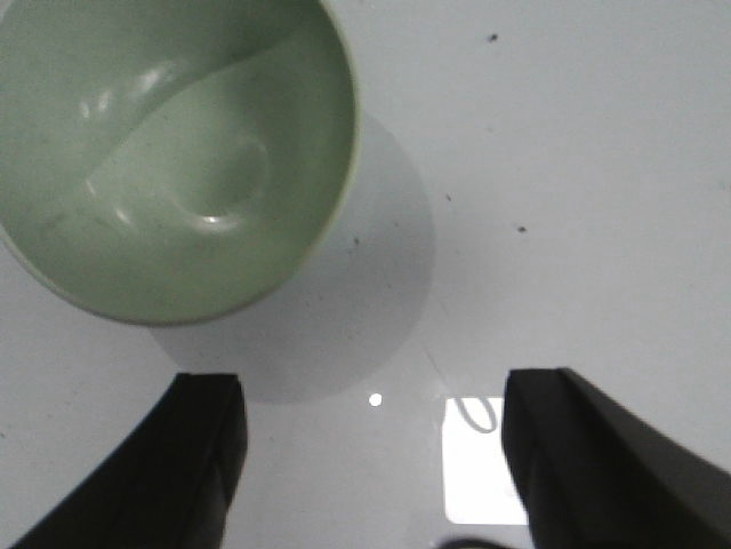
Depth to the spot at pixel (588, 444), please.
approx. 8.8 cm

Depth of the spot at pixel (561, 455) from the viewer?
approx. 8.6 cm

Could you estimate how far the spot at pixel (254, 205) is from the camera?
approx. 24.1 cm

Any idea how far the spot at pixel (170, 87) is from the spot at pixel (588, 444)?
approx. 22.0 cm

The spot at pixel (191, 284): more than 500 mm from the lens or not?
nope

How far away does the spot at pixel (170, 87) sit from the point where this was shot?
approx. 24.1 cm

